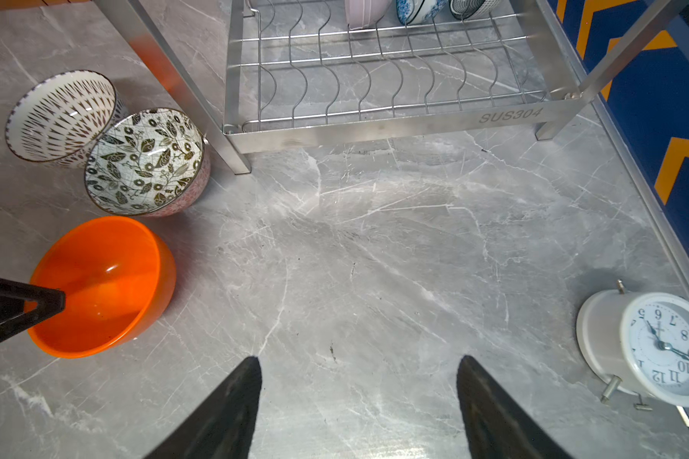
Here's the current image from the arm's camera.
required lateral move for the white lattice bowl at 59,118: left
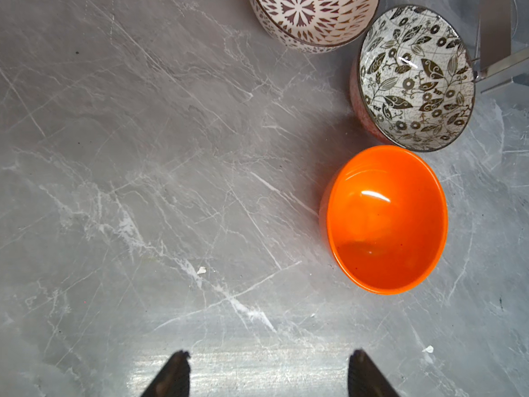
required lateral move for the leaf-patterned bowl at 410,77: right
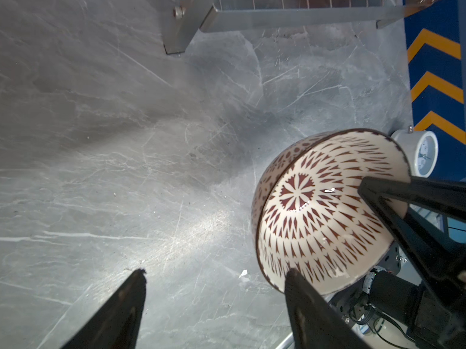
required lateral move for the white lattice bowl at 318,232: right
